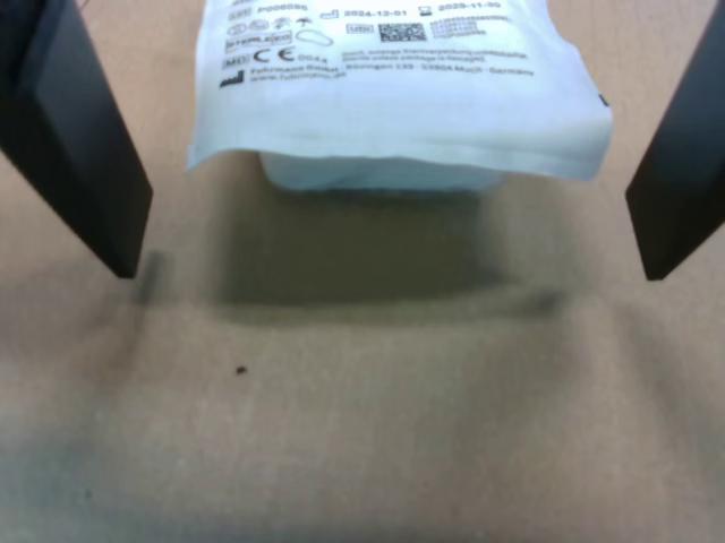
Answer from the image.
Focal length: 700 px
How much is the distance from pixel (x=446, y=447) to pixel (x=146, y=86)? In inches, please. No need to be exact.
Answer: 4 inches.
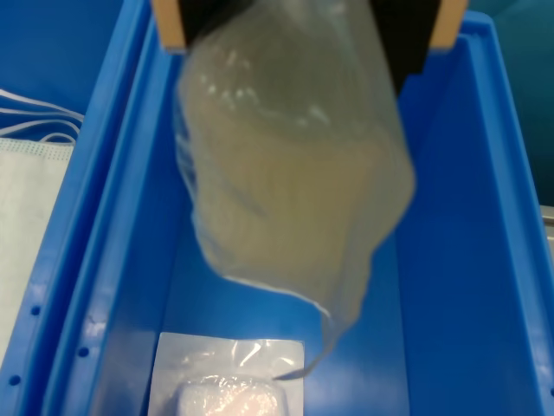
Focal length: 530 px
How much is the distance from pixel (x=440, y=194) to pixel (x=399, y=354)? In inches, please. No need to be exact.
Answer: 4 inches.
